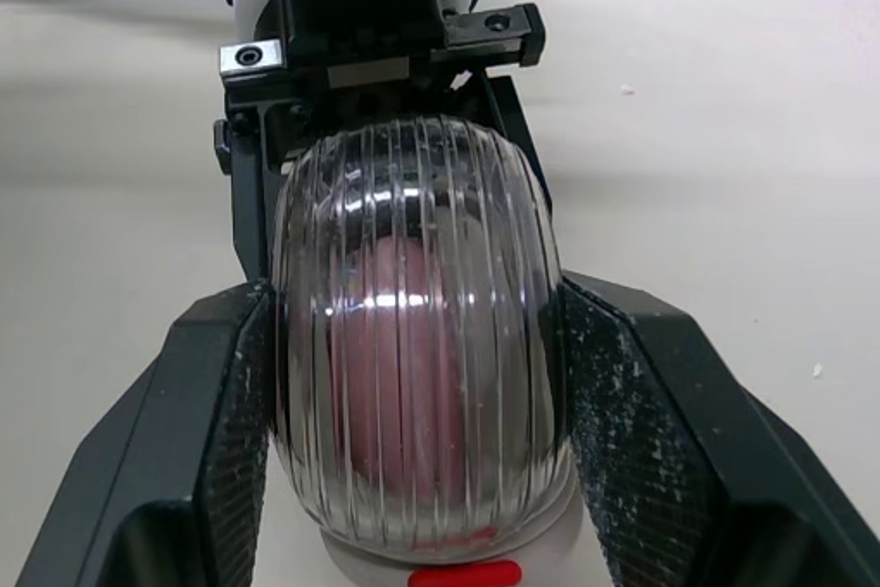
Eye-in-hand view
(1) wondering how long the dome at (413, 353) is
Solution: It comes to about 2.8 inches.
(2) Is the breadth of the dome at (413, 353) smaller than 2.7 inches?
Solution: Yes.
